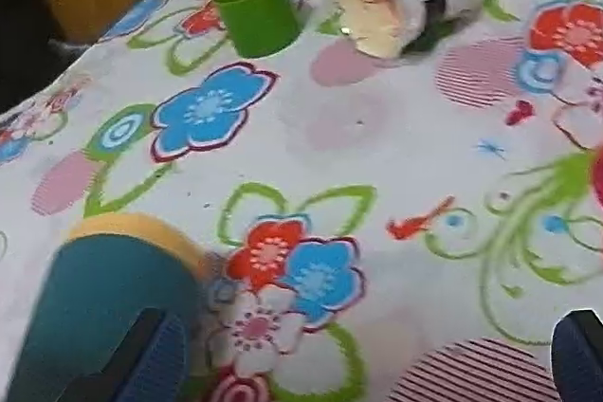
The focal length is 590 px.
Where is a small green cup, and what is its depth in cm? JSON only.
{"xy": [258, 14], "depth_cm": 36.8}
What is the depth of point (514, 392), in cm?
17.6
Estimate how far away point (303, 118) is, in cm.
31.7
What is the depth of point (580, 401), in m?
0.100
